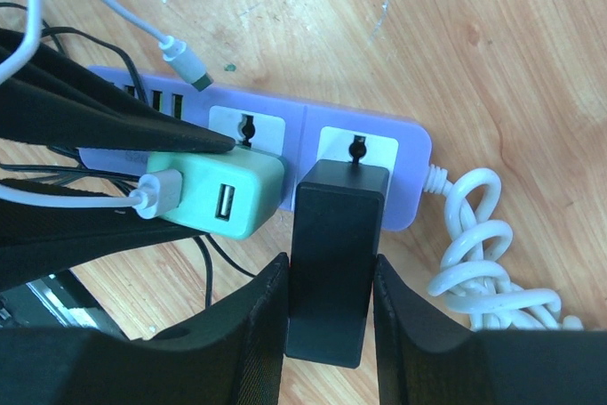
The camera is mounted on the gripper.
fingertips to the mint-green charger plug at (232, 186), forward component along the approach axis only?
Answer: 0.3 inches
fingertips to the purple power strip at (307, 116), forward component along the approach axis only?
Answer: 2.1 inches
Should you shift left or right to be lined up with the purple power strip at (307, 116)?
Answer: left
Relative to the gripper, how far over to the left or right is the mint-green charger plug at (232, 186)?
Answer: left 1.3 inches
